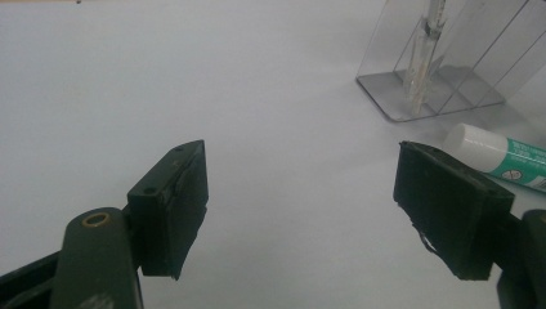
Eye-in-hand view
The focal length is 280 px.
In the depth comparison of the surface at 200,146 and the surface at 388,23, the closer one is the surface at 200,146.
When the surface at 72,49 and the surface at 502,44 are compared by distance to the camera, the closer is the surface at 502,44.
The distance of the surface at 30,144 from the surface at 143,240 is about 5.9in.
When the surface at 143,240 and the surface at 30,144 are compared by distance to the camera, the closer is the surface at 143,240.
